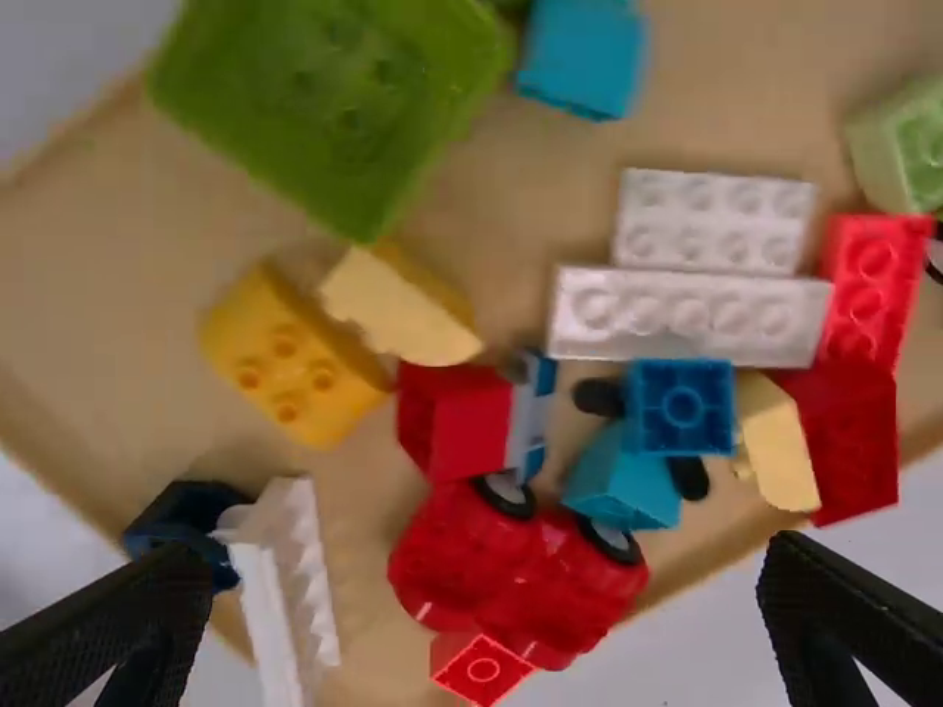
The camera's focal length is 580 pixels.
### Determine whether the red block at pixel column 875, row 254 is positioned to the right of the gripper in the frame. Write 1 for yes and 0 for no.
1

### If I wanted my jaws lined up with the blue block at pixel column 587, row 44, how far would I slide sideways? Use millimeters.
For the blue block at pixel column 587, row 44: 27 millimeters right.

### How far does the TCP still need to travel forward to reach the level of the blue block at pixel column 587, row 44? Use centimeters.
The blue block at pixel column 587, row 44: 10.3 centimeters.

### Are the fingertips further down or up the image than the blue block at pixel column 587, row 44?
In the image, the fingertips appear further down.

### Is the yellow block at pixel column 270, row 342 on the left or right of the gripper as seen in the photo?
Left for the yellow block at pixel column 270, row 342.

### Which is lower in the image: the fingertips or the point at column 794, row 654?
The point at column 794, row 654 is lower in the image.

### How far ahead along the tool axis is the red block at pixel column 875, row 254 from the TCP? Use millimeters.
Approx. 122 millimeters.

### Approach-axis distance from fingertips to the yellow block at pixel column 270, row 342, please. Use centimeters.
10.1 centimeters from the fingertips.

